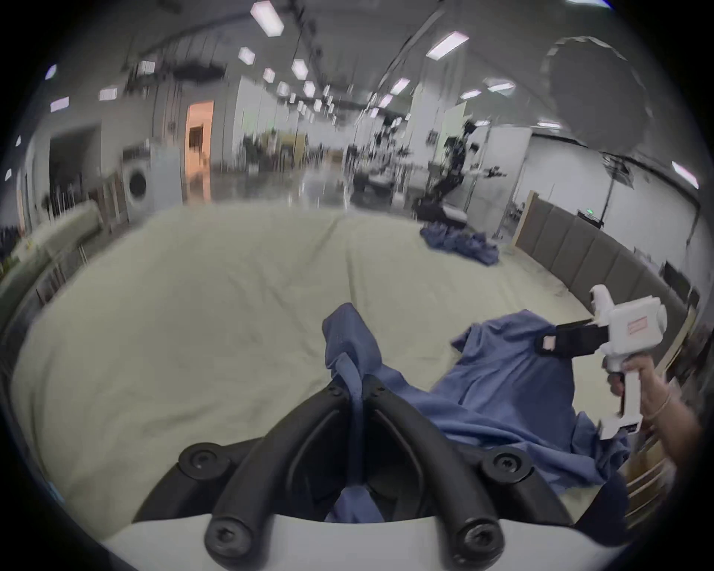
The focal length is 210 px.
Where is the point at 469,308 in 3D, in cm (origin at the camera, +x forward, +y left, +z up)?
(43.2, -25.5, -4.9)

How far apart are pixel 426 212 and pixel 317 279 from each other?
2361 mm

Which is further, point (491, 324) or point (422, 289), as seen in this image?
point (422, 289)

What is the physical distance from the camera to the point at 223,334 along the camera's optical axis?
0.264 metres

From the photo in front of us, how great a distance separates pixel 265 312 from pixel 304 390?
15.0cm

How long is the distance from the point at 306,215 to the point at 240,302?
20.21 inches

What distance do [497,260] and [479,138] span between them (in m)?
3.425

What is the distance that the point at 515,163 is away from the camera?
1.929 metres

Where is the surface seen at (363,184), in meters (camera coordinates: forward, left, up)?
(3.718, -0.125, 1.948)

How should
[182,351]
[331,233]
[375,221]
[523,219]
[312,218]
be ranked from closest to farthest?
[182,351], [331,233], [312,218], [375,221], [523,219]

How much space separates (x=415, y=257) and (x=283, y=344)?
457 millimetres

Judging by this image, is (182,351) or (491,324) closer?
(182,351)

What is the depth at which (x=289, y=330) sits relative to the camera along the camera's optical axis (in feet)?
0.980

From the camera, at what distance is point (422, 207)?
2.415 m

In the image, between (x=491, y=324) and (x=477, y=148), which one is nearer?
(x=491, y=324)

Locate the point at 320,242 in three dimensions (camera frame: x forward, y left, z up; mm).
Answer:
(569, 101, 121)

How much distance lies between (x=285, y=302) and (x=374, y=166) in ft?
13.541

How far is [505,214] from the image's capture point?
2.296 meters

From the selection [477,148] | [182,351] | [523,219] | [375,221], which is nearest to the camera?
[182,351]

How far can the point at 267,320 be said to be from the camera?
306mm

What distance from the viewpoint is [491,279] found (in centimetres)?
59.0

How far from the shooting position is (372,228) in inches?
29.46

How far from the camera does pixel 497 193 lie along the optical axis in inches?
94.29
